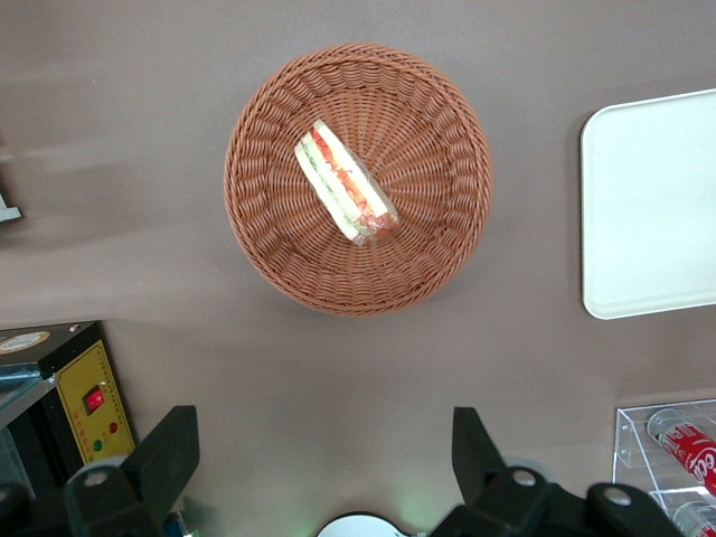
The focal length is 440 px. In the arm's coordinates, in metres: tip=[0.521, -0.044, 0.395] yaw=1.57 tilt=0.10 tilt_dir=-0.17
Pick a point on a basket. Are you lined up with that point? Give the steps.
Basket: pixel (257, 224)
Spot straight below the gripper: (354, 234)
Gap right in the image ≈ -0.112 m
Gap up in the image ≈ 0.019 m
Image right, in the arm's axes = (cos(yaw), sin(yaw)) = (cos(1.57), sin(1.57)) = (0.001, 1.000)
Image up, in the arm's axes = (-sin(yaw), cos(yaw)) = (-1.000, 0.001)
Move = gap right × image right + gap up × image up = -0.112 × (0.001, 1.000) + 0.019 × (-1.000, 0.001) = (-0.019, -0.112) m
New position = tip + move = (0.521, -0.044) + (-0.019, -0.112) = (0.502, -0.156) m
Distance to move = √((-0.019)² + (-0.112)²) = 0.114 m
Lined up (within 0.02 m)? 0.114 ≥ 0.02, so no
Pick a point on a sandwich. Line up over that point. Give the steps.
Sandwich: pixel (346, 186)
Spot straight below the gripper: (354, 234)
Gap right in the image ≈ -0.005 m
Gap up in the image ≈ 0.066 m
Image right, in the arm's axes = (cos(yaw), sin(yaw)) = (cos(1.57), sin(1.57)) = (0.001, 1.000)
Image up, in the arm's axes = (-sin(yaw), cos(yaw)) = (-1.000, 0.001)
Move = gap right × image right + gap up × image up = -0.005 × (0.001, 1.000) + 0.066 × (-1.000, 0.001) = (-0.066, -0.005) m
New position = tip + move = (0.521, -0.044) + (-0.066, -0.005) = (0.455, -0.049) m
Distance to move = √((-0.066)² + (-0.005)²) = 0.066 m
Lined up before the move (within 0.02 m)? 0.066 ≥ 0.02, so no
